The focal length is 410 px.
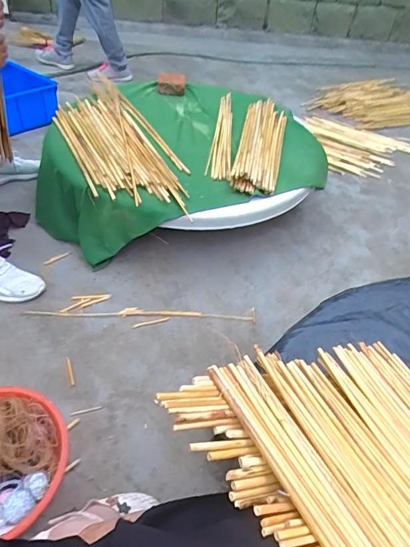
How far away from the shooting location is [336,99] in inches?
102.78

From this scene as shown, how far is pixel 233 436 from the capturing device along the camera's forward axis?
18.36 inches

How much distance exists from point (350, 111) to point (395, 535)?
8.165ft

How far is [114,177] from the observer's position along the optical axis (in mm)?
1182

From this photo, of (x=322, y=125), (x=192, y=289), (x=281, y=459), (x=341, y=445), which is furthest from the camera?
(x=322, y=125)

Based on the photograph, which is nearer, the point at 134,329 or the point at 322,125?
the point at 134,329

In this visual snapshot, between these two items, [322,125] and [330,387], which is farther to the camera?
[322,125]

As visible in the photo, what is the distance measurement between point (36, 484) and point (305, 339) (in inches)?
21.38

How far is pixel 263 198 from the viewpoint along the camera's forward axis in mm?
1210

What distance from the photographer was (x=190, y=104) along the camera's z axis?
5.384 ft

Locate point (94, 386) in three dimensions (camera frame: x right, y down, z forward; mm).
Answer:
(-249, 256, 927)

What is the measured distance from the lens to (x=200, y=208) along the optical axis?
1.144 m

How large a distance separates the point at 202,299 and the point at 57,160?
0.588 metres

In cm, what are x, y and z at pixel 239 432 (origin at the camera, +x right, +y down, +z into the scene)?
(4.0, 18.3, 47.0)

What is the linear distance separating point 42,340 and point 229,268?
1.863ft

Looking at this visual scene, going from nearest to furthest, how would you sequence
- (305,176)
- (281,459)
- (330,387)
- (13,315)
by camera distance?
1. (281,459)
2. (330,387)
3. (13,315)
4. (305,176)

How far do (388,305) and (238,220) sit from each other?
1.621ft

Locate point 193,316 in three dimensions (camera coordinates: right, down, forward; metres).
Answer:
(-0.031, 0.116, 1.106)

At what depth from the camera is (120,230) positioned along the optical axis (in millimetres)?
1148

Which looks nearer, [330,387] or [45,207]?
[330,387]

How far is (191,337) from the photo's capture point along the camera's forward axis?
3.437 ft

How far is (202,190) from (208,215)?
105 millimetres

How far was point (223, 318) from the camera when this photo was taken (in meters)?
1.106
